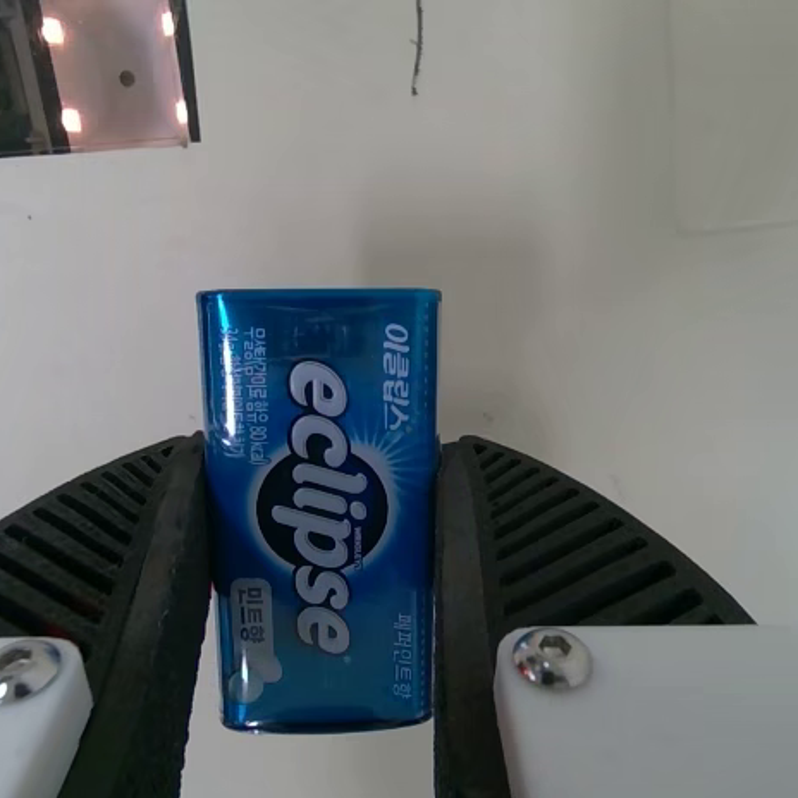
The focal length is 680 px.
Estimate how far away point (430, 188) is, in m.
0.171
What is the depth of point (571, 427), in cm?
18.9
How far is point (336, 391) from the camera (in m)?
0.104
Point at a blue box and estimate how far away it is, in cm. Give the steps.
Pixel: (317, 377)
Opposite edges: (319, 289), (319, 730)
Span in the image = 730 - 289 = 441 px
Physical span ≈ 7.2 cm
Distance from the camera = focal length * physical span / span in the image = 680 * 7.2 / 441 = 11.1 cm
